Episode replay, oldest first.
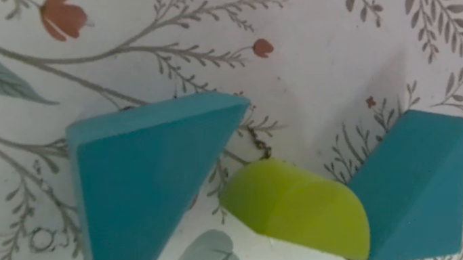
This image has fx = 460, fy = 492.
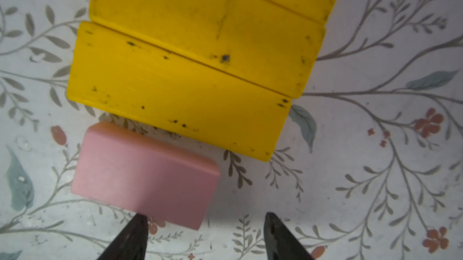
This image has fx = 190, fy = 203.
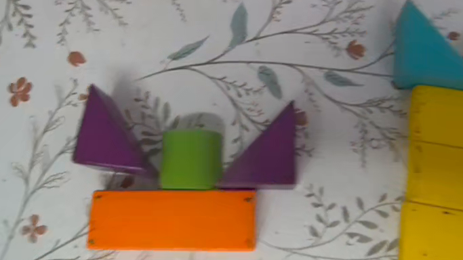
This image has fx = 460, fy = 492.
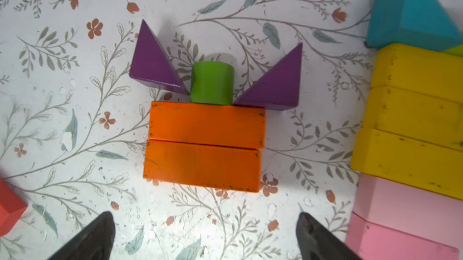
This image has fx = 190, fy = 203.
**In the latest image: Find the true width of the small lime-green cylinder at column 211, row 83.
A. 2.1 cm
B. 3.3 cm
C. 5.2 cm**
B

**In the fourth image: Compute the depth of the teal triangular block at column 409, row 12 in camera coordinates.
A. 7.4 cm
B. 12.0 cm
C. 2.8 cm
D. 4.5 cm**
B

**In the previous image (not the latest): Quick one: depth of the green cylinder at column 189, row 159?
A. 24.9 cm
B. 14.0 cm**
A

